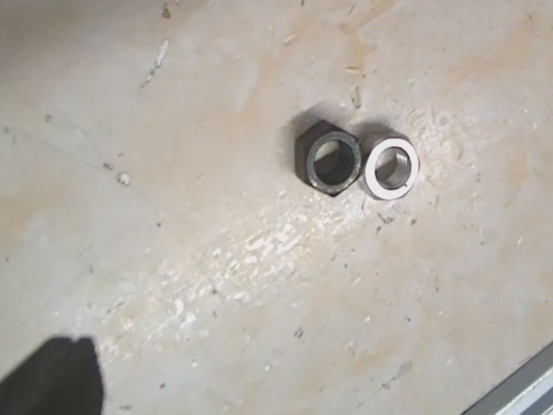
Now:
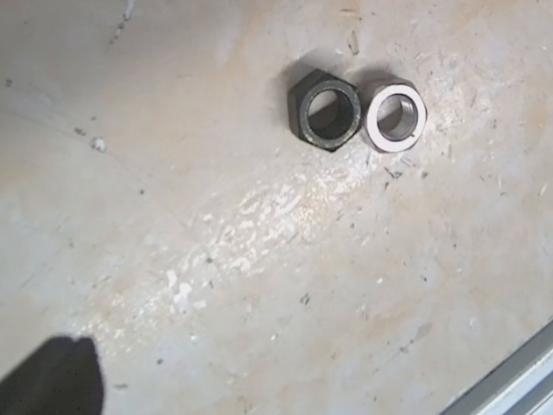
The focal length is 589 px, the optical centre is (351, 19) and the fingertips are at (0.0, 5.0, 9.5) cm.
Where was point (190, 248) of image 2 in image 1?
[198, 279]
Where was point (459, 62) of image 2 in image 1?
[449, 120]
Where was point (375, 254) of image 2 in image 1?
[365, 294]
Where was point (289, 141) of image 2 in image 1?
[294, 184]
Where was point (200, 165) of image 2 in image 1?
[212, 202]
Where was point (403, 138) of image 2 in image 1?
[397, 187]
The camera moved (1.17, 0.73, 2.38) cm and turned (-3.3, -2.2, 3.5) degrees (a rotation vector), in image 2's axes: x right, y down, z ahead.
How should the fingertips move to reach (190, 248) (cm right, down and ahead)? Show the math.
Match in image 1: (198, 279)
Lens distortion: small
Corrected for the turn = (198, 279) rotated by (3.3, 2.2, -3.5) degrees = (240, 245)
Shift in x = 240 - 190 = 50 px
Pixels from centre = 240 - 351 = -111 px
Depth = (focal length * move right - pixels from centre * move ahead) / shift = (589 * 1.17 - (-111) * 2.38) / 50 = (689.13 - (-264.18)) / 50 = 953.31 / 50 = 19.1 cm
Right of the camera ≈ -5.2 cm
Down from the camera ≈ 6.9 cm
From the fingertips = (right, down, depth) - fingertips = (-5.2, 6.9, 19.1) - (0.0, 5.0, 9.5) = (-5.2, 1.9, 9.6) cm
If I closed now, would that point be between the fingertips? no
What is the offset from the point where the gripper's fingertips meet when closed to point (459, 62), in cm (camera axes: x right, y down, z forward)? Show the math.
Match in image 1: (449, 120)
Lens distortion: small
Corrected for the turn = (449, 120) rotated by (3.3, 2.2, -3.5) degrees = (476, 79)
Shift in x = 476 - 459 = 17 px
Pixels from centre = 476 - 351 = 125 px
Depth = (focal length * move right - pixels from centre * move ahead) / shift = (589 * 1.17 - 125 * 2.38) / 17 = (689.13 - 297.5) / 17 = 391.63 / 17 = 23.0 cm
Right of the camera = (x - centre x) * depth / focal length = (459 - 351) * 23.0 / 589 = 4.2 cm
Down from the camera = (y - centre y) * depth / focal length = (62 - 19) * 23.0 / 589 = 1.7 cm
From the fingertips = (right, down, depth) - fingertips = (4.2, 1.7, 23.0) - (0.0, 5.0, 9.5) = (4.2, -3.3, 13.5) cm
If I closed now, would that point be between the fingertips? no
